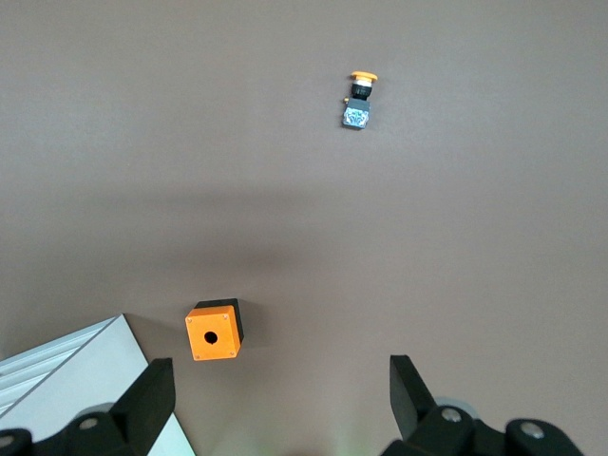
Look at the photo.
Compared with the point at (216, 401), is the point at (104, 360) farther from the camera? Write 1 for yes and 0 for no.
0
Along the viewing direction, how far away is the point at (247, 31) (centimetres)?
around 53.8cm
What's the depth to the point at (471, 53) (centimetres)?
around 53.0cm
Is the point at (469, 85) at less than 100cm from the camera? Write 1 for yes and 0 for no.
1
